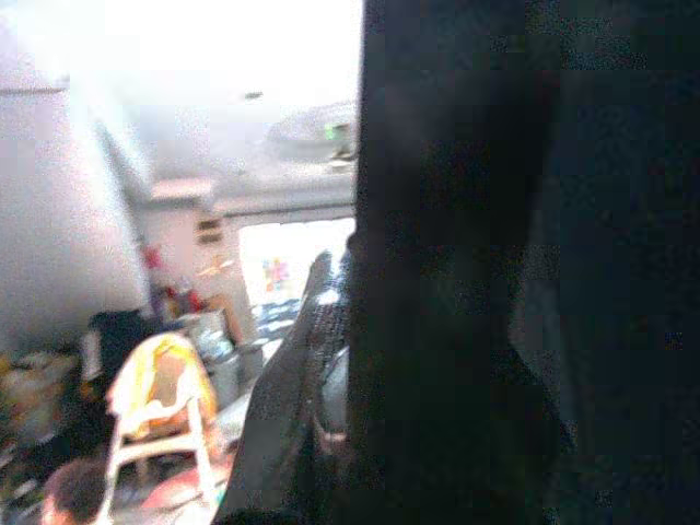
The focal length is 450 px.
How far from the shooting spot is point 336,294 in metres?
0.073

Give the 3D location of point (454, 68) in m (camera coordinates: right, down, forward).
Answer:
(0.011, -0.022, 0.050)

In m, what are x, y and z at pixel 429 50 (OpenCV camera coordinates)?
(0.008, -0.024, 0.050)

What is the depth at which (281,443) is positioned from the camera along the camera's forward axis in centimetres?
5.8

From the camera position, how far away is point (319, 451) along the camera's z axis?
0.183ft

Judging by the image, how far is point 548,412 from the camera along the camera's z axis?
6.4 centimetres

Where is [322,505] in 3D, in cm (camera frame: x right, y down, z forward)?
(-0.4, 3.0, 5.5)

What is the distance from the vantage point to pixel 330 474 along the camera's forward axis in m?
0.055

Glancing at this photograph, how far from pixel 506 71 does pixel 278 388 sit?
1.96 inches

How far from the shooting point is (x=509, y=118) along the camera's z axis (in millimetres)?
51

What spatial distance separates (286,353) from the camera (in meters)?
0.067

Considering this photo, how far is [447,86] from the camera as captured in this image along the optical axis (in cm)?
5.0

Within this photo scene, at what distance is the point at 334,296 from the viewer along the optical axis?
7.2cm
